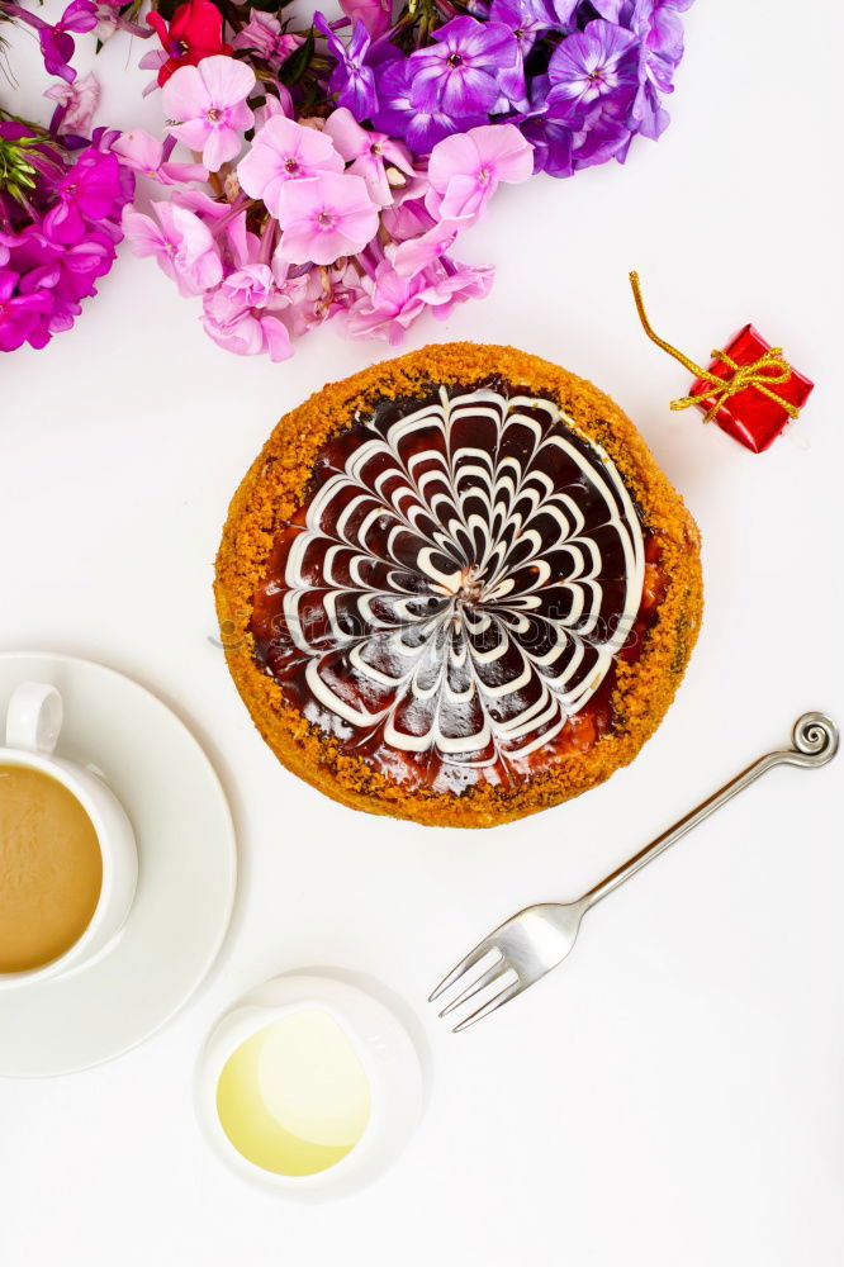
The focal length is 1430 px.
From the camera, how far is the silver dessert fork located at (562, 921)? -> ~0.47 m
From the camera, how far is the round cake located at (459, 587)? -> ~0.42 m
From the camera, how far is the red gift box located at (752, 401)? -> ~0.47 m
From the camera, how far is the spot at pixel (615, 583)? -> ~0.42 m
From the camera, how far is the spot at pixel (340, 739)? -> ~0.42 m
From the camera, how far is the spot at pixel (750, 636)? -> ~0.47 m
